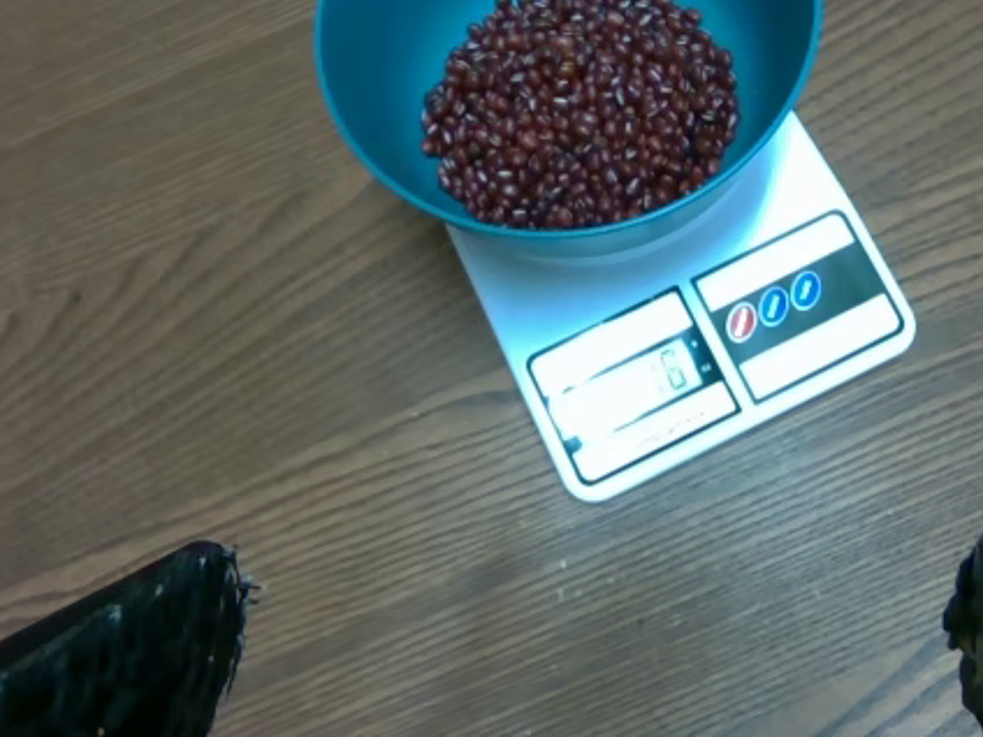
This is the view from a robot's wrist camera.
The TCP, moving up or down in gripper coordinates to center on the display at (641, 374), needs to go 76mm down.
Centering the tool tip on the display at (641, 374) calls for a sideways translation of 14mm to the right.
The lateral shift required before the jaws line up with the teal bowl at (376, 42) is 85mm to the left.
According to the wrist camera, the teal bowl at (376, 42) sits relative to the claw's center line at 43mm up.
